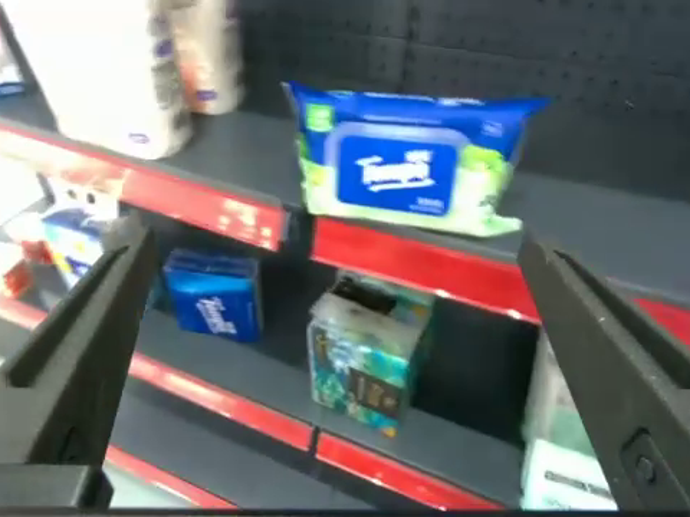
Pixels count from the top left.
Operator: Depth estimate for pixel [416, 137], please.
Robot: 14.8 in
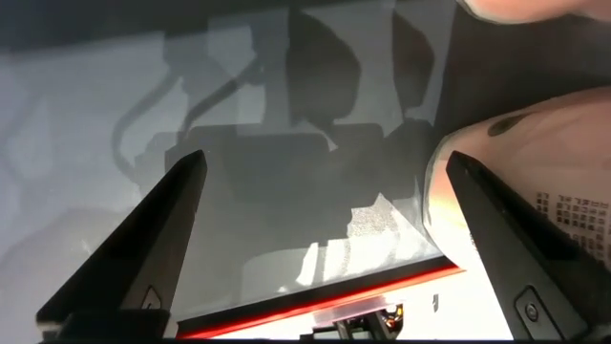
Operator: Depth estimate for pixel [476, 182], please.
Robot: 4.1 in
